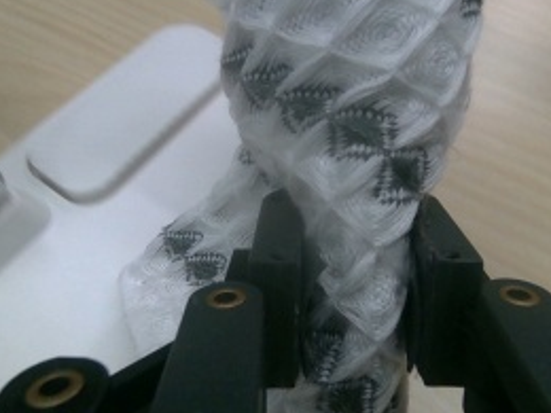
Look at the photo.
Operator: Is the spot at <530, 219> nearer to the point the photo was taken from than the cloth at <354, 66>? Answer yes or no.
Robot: No
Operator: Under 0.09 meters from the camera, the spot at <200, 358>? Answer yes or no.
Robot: Yes
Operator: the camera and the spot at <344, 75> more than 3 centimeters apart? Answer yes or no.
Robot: Yes
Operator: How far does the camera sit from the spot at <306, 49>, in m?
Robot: 0.076 meters.
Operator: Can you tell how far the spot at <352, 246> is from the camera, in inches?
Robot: Roughly 3.1 inches.
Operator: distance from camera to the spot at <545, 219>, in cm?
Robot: 17.4 centimeters or so.
